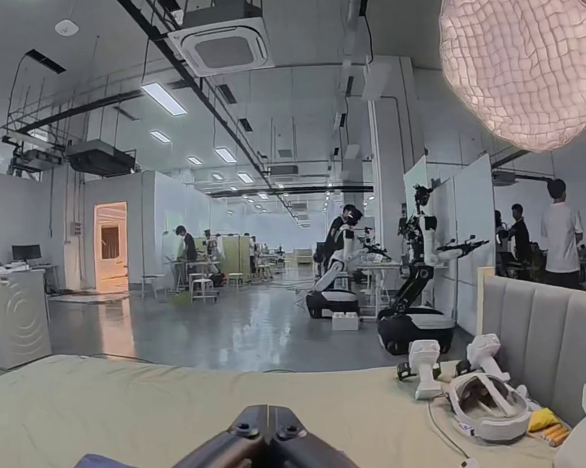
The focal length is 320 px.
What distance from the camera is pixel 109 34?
454.2 cm

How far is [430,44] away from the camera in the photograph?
18.173ft

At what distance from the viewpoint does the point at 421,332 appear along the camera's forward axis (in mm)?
2490

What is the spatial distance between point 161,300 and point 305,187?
15.236ft

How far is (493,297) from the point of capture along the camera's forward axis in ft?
3.334

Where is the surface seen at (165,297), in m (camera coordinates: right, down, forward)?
(-2.677, 1.300, 6.146)

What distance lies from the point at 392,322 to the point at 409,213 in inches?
96.45

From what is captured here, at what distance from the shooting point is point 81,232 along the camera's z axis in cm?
705.4

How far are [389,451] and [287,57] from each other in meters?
7.110

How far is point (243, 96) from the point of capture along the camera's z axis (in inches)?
301.36

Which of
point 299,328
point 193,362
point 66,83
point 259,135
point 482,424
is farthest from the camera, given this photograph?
point 259,135

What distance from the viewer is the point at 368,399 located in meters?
0.874

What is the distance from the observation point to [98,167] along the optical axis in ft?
21.527

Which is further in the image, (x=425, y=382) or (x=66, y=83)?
(x=66, y=83)

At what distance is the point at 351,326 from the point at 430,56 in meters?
6.093

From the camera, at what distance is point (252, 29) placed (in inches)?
112.70

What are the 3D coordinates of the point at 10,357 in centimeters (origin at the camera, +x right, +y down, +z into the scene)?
(-236.1, 96.0, 177.6)

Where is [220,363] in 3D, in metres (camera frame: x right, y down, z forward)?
(-0.622, 1.119, 2.524)

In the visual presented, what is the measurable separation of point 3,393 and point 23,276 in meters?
1.879

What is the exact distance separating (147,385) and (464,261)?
3276 millimetres

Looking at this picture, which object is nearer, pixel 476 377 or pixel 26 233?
pixel 476 377

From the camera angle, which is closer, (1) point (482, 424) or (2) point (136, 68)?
(1) point (482, 424)

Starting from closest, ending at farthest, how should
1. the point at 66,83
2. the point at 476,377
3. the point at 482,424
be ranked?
the point at 482,424, the point at 476,377, the point at 66,83
